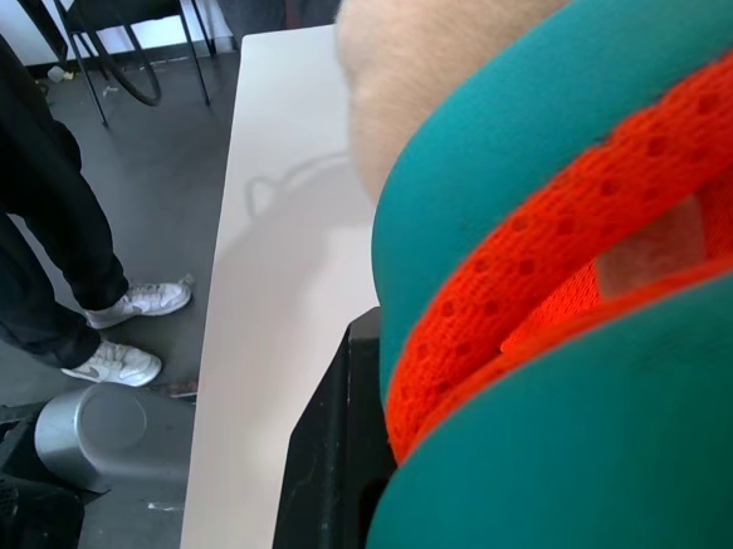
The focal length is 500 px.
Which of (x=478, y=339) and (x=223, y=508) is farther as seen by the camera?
(x=223, y=508)

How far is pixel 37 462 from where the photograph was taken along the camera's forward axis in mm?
352

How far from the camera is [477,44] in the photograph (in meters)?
0.067

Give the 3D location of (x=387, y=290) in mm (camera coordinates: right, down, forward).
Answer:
(3, 2, 61)

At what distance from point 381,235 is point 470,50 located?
29mm

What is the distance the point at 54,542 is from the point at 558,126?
369 mm

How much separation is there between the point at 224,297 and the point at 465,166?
301mm

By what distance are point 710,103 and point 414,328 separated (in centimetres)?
3.6

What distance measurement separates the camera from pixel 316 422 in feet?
0.216

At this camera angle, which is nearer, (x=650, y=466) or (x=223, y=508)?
(x=650, y=466)

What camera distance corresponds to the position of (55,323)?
3.583 ft

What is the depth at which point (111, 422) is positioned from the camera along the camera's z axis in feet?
1.270

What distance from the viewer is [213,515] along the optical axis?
0.812 feet

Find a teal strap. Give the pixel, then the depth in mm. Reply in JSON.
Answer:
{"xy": [566, 140], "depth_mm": 48}

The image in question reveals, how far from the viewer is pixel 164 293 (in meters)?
1.369

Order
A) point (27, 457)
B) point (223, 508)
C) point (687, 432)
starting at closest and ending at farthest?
1. point (687, 432)
2. point (223, 508)
3. point (27, 457)

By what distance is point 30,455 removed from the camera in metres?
0.350

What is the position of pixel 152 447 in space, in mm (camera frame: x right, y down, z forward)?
(-179, 146, 414)
